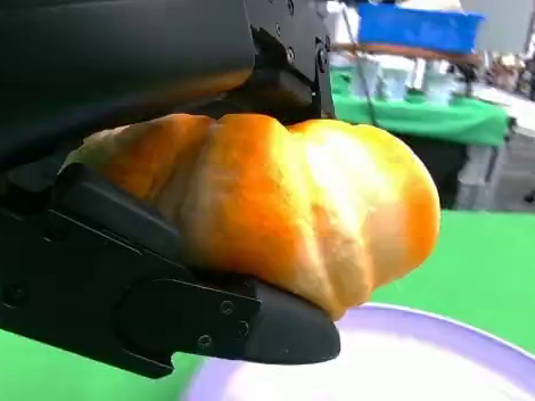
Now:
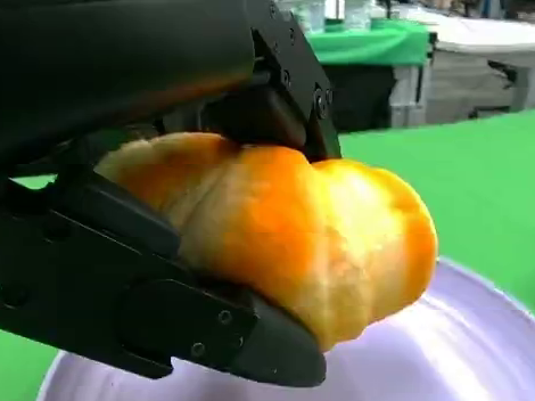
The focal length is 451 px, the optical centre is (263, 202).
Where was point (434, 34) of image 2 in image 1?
[513, 119]
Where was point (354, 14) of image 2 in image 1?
[435, 88]
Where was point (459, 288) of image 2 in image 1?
out of view
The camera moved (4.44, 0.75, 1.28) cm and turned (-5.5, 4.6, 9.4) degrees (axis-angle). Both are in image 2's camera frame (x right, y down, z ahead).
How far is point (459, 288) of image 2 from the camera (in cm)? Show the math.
Match in image 1: out of view, so can't triangulate
Depth ~ 21.4 cm
